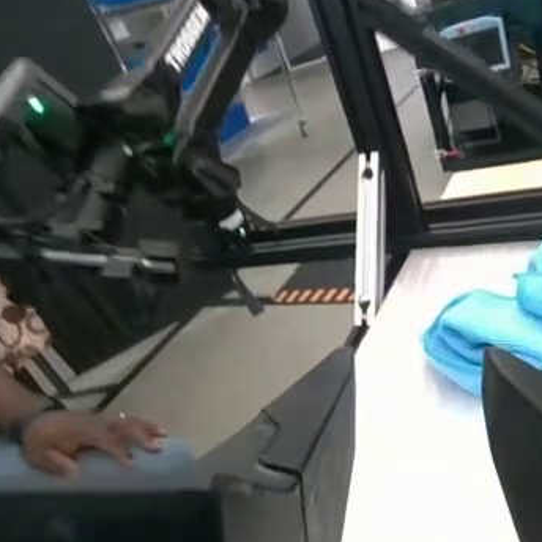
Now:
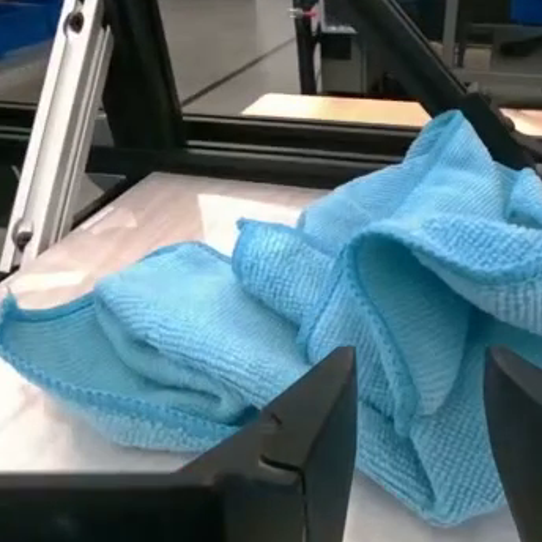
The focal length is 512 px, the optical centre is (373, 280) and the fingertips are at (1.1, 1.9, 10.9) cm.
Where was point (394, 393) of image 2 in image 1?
out of view
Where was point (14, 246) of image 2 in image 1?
[361, 309]
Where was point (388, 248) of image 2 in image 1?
out of view
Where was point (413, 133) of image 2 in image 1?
out of view
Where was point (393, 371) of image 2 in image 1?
out of view
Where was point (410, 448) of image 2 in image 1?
out of view
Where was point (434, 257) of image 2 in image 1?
out of view
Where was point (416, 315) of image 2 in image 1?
out of view
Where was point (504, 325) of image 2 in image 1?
out of view
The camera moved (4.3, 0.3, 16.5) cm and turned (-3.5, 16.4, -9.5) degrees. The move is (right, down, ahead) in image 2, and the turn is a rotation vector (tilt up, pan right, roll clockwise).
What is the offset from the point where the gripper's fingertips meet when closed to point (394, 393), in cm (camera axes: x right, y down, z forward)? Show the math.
Match in image 1: out of view, so can't triangulate
Estimated depth ~ 13.6 cm
Right of the camera = (x - centre x) * depth / focal length = (394 - 373) * 13.6 / 512 = 0.6 cm
Down from the camera = (y - centre y) * depth / focal length = (393 - 280) * 13.6 / 512 = 3.0 cm
From the fingertips = (right, down, depth) - fingertips = (0.6, 3.0, 13.6) - (1.1, 1.9, 10.9) = (-0.5, 1.1, 2.7) cm
Between the fingers? no
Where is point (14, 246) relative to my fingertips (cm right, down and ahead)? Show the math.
Match in image 1: (361, 309)
Lens distortion: small
With the camera's turn undone = (361, 309) rotated by (3.5, -16.4, 9.5) degrees = (208, 263)
Parallax in x = 208 - 14 = 194 px
Pixels from centre = 208 - 373 = -165 px
Depth = (focal length * move right - pixels from centre * move ahead) / parallax = (512 * 4.3 - (-165) * 16.5) / 194 = (2201.6 - (-2722.5)) / 194 = 4924.1 / 194 = 25.4 cm
Right of the camera ~ -18.0 cm
Down from the camera ~ -1.7 cm
From the fingertips = (right, down, depth) - fingertips = (-18.0, -1.7, 25.4) - (1.1, 1.9, 10.9) = (-19.1, -3.6, 14.5) cm
Between the fingers? no
